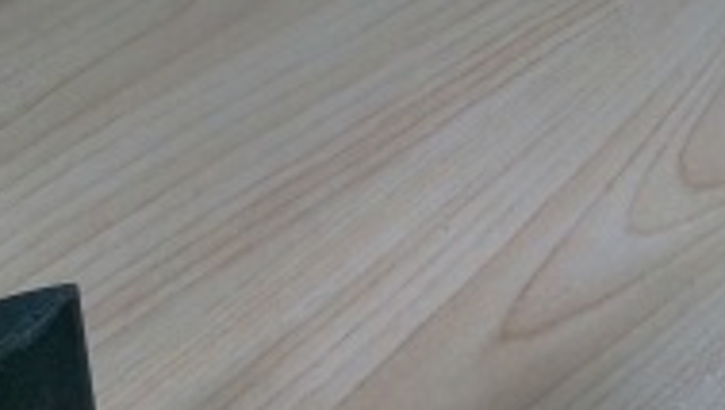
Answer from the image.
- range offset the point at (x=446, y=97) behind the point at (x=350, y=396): 2.9 in.
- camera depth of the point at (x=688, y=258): 8.9 in.
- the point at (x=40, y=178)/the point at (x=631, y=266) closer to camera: The point at (x=631, y=266).
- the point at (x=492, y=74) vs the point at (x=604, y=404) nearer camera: The point at (x=604, y=404).
